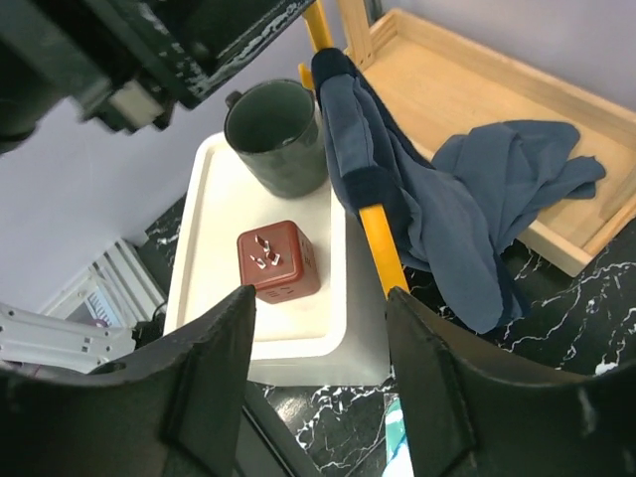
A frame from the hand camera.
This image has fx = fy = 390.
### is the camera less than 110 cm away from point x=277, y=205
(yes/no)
Yes

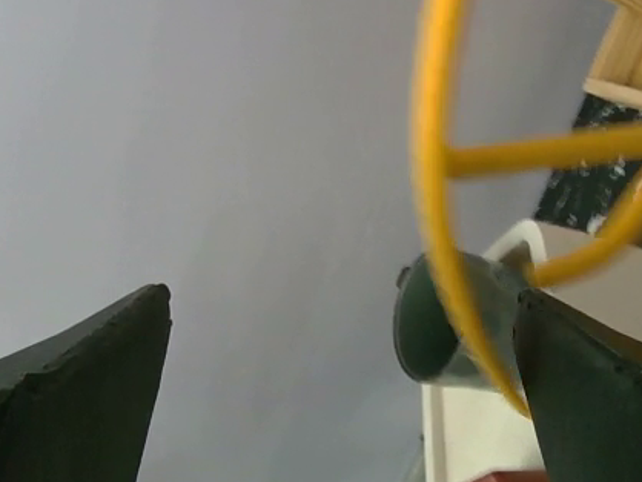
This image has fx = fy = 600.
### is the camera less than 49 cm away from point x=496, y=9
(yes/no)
No

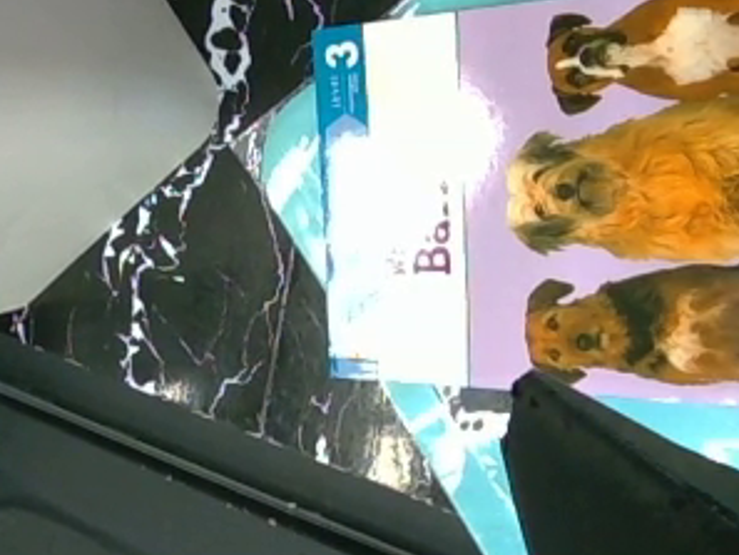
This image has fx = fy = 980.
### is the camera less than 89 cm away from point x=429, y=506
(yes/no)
Yes

